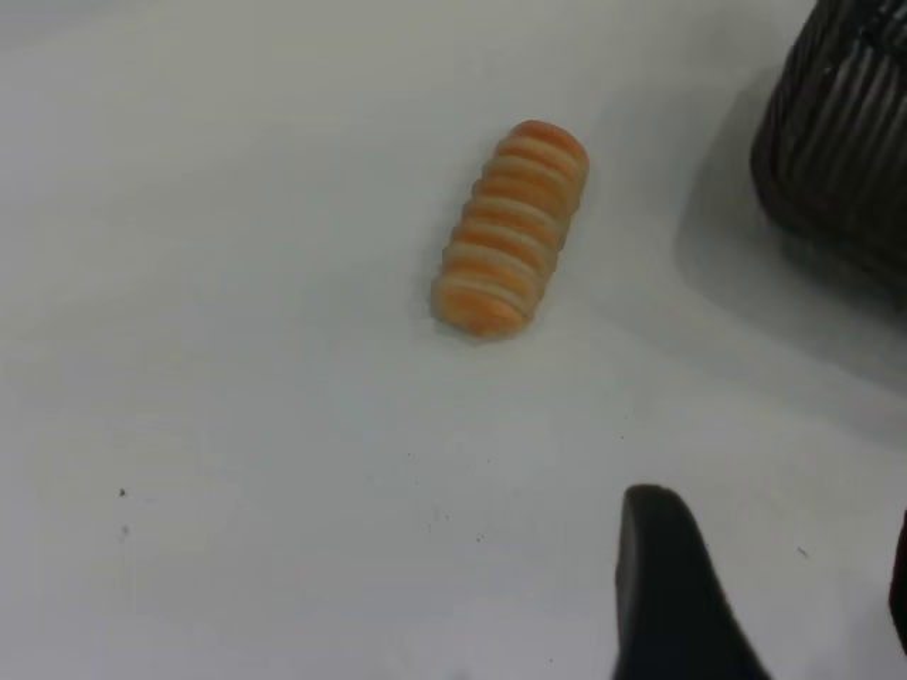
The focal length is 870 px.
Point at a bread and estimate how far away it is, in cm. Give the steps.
Pixel: (510, 228)
Edges: (468, 333), (556, 126)
Apparent size = sqrt((556 - 468)^2 + (333 - 126)^2) = 225 px
True size ≈ 14.1 cm
Depth = focal length * true size / apparent size = 870 * 14.1 / 225 = 54.5 cm
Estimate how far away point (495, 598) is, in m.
0.46
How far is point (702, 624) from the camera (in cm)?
9.1
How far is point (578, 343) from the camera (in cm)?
52.2
